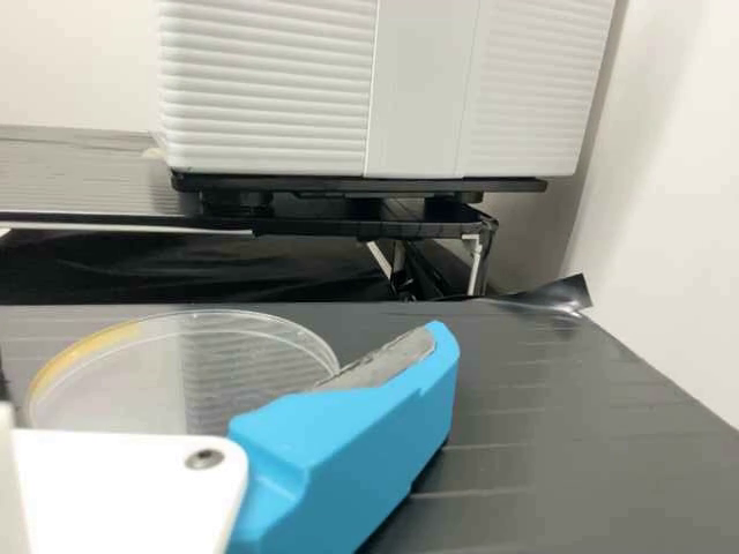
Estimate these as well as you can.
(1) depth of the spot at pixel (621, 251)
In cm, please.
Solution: 40.5
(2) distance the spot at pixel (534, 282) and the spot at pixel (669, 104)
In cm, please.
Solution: 21.1
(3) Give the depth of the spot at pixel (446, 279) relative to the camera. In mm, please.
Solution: 526
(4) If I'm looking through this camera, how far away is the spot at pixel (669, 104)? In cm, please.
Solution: 35.6
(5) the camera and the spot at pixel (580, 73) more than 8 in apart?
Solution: yes
